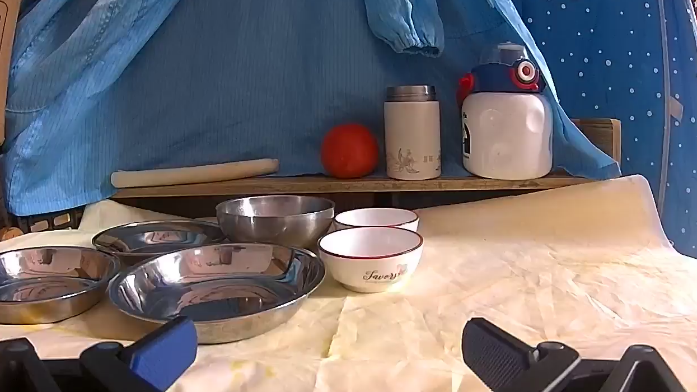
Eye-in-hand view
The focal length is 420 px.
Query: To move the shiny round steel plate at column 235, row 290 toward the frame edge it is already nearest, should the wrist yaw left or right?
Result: right
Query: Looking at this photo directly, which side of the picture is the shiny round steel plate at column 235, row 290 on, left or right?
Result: left
